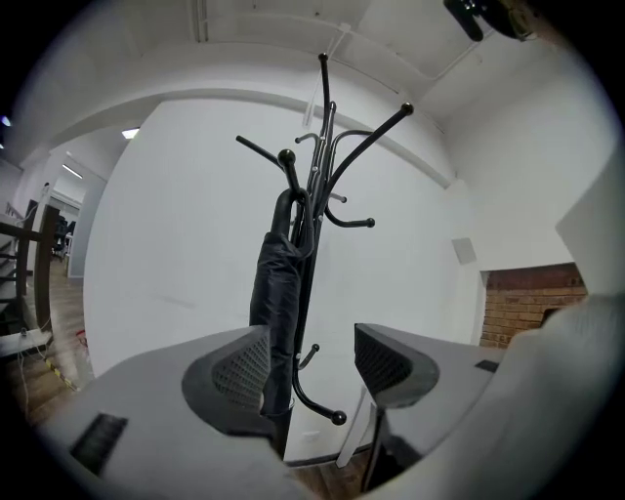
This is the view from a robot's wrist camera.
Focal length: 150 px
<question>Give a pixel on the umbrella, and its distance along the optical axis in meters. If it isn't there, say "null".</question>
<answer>x=278, y=298, 0.18 metres</answer>
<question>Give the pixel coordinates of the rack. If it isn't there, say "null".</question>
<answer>x=319, y=187</answer>
